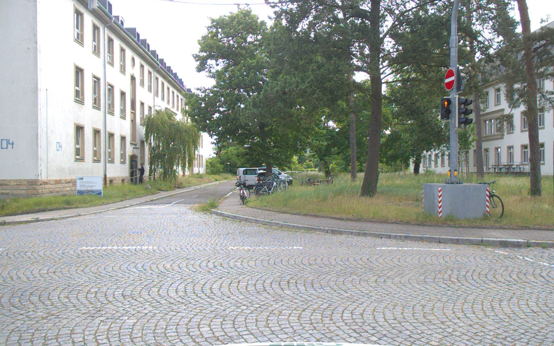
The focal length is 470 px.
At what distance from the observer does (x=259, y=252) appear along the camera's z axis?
861 centimetres

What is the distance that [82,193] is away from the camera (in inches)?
939

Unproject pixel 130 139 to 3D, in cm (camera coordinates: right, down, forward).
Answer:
(-1294, -250, 4003)

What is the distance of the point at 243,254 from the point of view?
842 cm

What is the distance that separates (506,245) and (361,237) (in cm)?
319

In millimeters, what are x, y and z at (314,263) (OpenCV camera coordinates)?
(530, 1443, 7563)

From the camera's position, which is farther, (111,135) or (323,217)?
(111,135)

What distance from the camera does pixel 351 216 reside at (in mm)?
14363

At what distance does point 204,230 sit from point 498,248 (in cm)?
702

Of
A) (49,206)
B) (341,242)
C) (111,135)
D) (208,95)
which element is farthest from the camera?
(111,135)

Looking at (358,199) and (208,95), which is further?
(208,95)

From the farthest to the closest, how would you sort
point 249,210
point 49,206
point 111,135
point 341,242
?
point 111,135
point 49,206
point 249,210
point 341,242

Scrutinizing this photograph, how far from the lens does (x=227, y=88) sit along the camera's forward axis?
30746 mm

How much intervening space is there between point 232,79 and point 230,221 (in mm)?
17823

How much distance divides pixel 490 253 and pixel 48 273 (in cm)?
749

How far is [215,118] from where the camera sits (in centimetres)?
3338

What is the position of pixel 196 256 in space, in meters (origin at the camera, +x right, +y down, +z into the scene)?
(-1.52, 1.46, 8.28)

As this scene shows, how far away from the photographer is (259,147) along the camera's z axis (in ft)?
107

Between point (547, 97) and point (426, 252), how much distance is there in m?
8.60

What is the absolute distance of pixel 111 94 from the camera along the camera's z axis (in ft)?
117

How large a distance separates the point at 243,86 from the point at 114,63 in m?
11.8

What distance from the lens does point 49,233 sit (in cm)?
1158

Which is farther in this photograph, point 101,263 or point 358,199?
point 358,199
